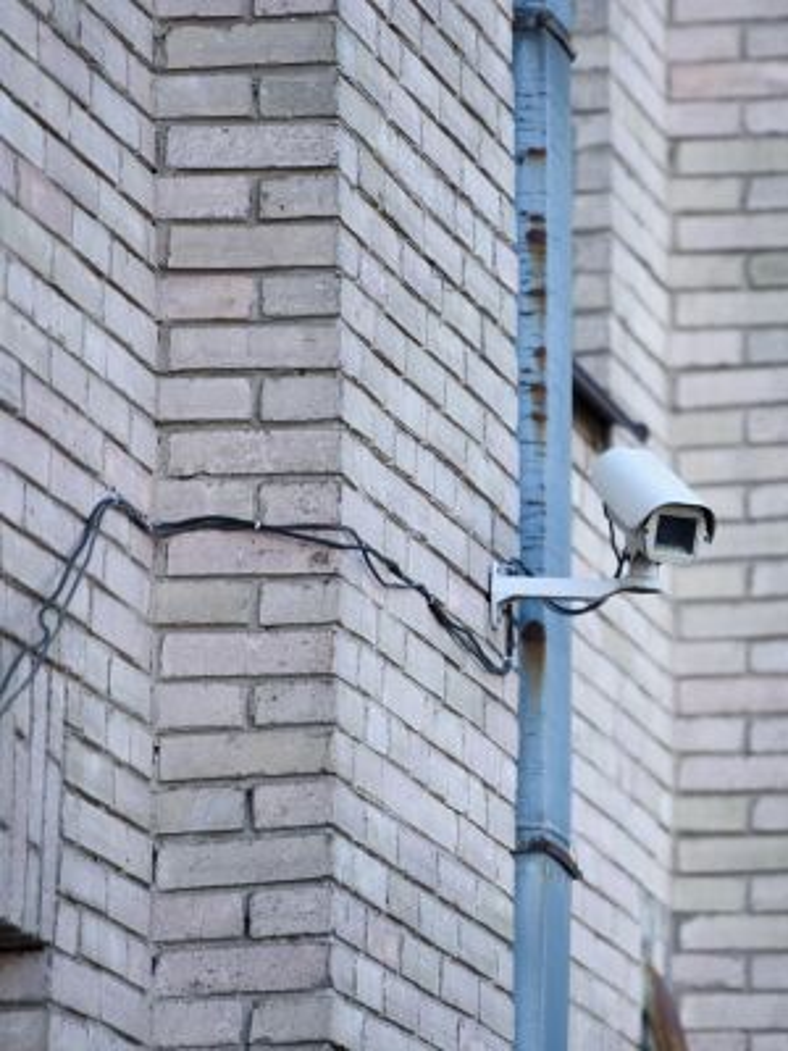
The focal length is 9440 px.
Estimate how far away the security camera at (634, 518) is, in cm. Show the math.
Edge pixels: (656, 453), (495, 614)
Actual size ≈ 36.4 cm
Size in the image = √((656 − 495)² + (614 − 453)²) = 228 px
Depth = focal length × actual size ÷ size in the image = 9440 × 36.4 ÷ 228 = 1507.1 cm
